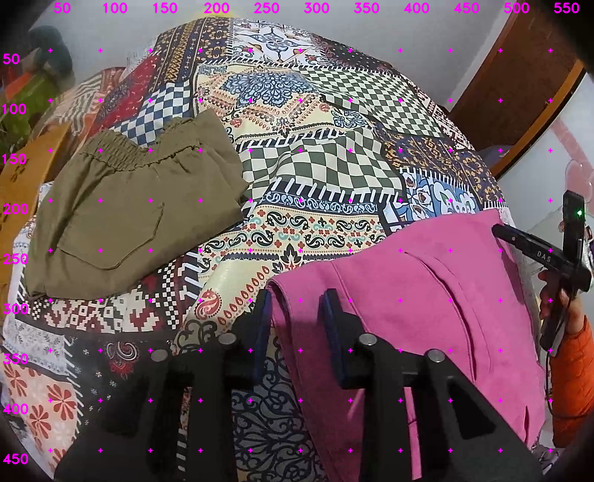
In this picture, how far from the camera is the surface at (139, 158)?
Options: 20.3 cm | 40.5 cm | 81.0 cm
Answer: 20.3 cm
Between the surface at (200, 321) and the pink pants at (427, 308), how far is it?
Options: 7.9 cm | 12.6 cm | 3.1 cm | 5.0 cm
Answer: 12.6 cm
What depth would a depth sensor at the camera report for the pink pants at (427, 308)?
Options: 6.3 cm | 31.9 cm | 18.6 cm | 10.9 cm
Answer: 10.9 cm
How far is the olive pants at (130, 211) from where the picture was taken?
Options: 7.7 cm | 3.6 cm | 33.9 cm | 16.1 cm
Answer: 16.1 cm
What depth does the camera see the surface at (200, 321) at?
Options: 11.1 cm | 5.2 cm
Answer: 11.1 cm
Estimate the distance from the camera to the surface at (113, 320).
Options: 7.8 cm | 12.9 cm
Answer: 12.9 cm
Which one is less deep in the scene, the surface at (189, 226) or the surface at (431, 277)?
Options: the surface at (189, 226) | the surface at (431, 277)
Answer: the surface at (431, 277)
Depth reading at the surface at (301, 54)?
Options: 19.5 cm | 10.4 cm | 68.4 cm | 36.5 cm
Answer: 36.5 cm
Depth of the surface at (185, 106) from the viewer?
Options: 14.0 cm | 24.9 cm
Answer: 24.9 cm
